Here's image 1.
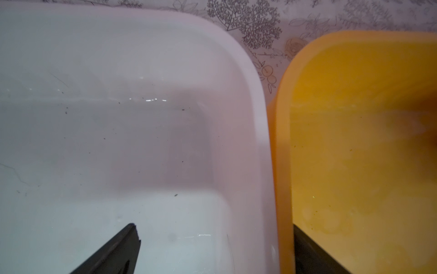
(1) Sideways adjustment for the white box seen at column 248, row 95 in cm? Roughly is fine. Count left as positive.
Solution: -2
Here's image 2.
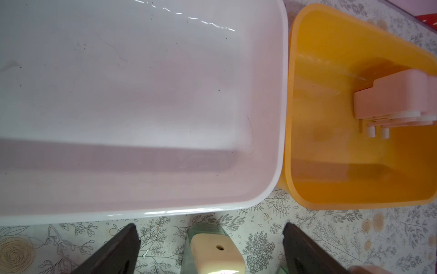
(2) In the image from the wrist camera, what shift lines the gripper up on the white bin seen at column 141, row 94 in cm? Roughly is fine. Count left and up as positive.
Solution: [+9, +5]
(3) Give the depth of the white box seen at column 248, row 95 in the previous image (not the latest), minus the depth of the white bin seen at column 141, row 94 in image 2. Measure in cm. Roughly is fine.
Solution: -11
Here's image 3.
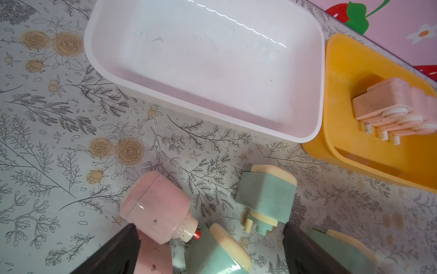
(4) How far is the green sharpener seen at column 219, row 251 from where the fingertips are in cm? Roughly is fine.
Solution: 10
